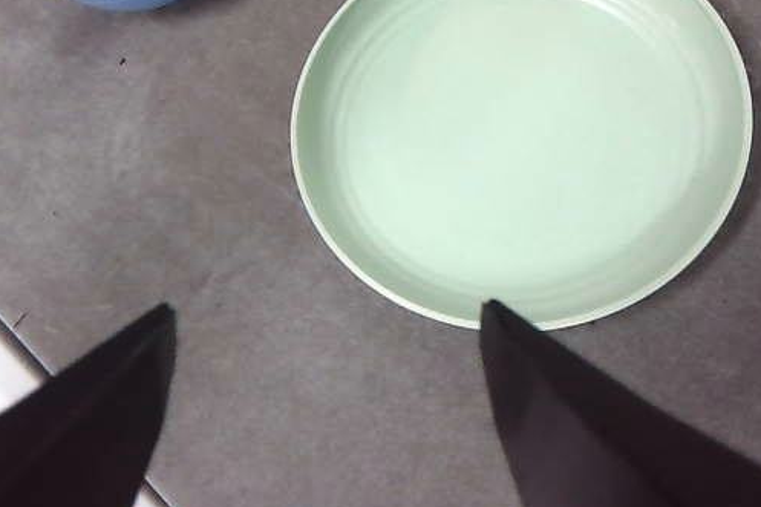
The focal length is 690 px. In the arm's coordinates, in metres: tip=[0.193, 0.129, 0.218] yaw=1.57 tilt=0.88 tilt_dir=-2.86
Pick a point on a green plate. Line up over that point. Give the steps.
Green plate: pixel (521, 114)
Where the gripper would land: (469, 428)
Gap right in the image ≈ 0.038 m
Gap up in the image ≈ 0.139 m
Image right, in the arm's axes = (cos(yaw), sin(yaw)) = (cos(1.57), sin(1.57)) = (0.001, 1.000)
Image up, in the arm's axes = (-sin(yaw), cos(yaw)) = (-1.000, 0.001)
Move = gap right · image right + gap up · image up = 0.038 · (0.001, 1.000) + 0.139 · (-1.000, 0.001) = (-0.139, 0.038) m
Goal = tip + move = (0.193, 0.129) + (-0.139, 0.038) = (0.054, 0.167) m
Distance to move = √((-0.139)² + 0.038²) = 0.144 m
Lined up already (within 0.02 m)? 0.144 ≥ 0.02, so no
